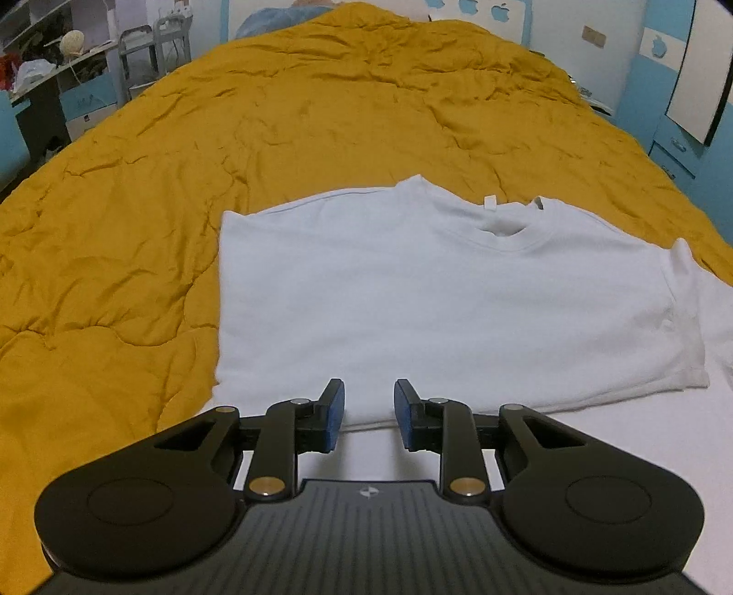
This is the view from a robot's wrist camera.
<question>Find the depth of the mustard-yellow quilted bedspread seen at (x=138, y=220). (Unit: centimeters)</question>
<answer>Approx. 32.1 centimeters.</answer>
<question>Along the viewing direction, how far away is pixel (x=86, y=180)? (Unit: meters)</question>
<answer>Approx. 0.392 meters.</answer>
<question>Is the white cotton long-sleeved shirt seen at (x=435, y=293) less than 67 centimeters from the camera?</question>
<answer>Yes.</answer>
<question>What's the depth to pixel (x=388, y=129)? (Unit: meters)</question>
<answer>Approx. 0.516 meters.</answer>
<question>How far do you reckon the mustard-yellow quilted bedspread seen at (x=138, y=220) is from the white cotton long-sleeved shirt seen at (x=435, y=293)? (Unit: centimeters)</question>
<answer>Approx. 33.5 centimeters.</answer>
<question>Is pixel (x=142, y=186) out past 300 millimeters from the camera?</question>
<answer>Yes.</answer>
